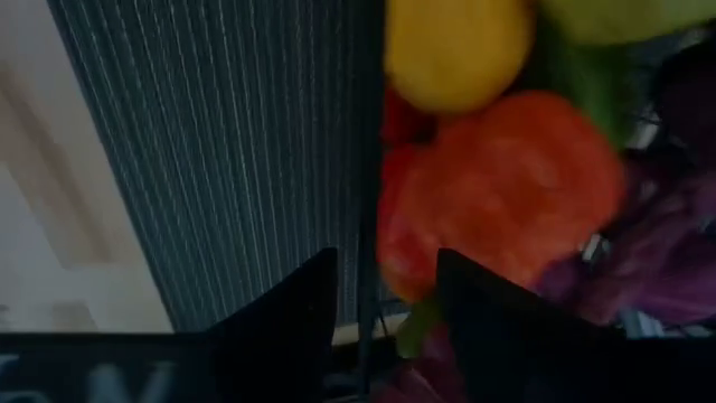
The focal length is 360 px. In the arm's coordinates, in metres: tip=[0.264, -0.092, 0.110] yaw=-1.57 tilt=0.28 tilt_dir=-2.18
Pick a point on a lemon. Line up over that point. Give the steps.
Lemon: pixel (453, 50)
Spot straight below the gripper: (329, 136)
Error right in the picture ~ 0.036 m
Error up in the picture ~ 0.055 m
Picture right, in the arm's axes = (cos(yaw), sin(yaw)) = (cos(-1.57), sin(-1.57)) = (0.001, -1.000)
Picture up, in the arm's axes = (-sin(yaw), cos(yaw)) = (1.000, 0.001)
Move = error right * picture right + error up * picture up = 0.036 * (0.001, -1.000) + 0.055 * (1.000, 0.001) = (0.055, -0.036) m
New position = tip + move = (0.264, -0.092) + (0.055, -0.036) = (0.319, -0.128) m
Length of the move = sqrt(0.055**2 + (-0.036)**2) = 0.066 m
Lined up already (within 0.02 m)? 0.066 >= 0.02, so no
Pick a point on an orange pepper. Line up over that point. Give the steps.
Orange pepper: pixel (503, 190)
Spot straight below the gripper: (329, 136)
Error right in the picture ~ 0.050 m
Error up in the picture ~ 0.009 m (measured parallel to the ground, though from here the point appears below the landing spot)
Picture right, in the arm's axes = (cos(yaw), sin(yaw)) = (cos(-1.57), sin(-1.57)) = (0.001, -1.000)
Picture up, in the arm's axes = (-sin(yaw), cos(yaw)) = (1.000, 0.001)
Move = error right * picture right + error up * picture up = 0.050 * (0.001, -1.000) + 0.009 * (1.000, 0.001) = (0.009, -0.050) m
New position = tip + move = (0.264, -0.092) + (0.009, -0.050) = (0.273, -0.142) m
Length of the move = sqrt(0.009**2 + (-0.050)**2) = 0.051 m
Lined up already (within 0.02 m)? 0.051 >= 0.02, so no
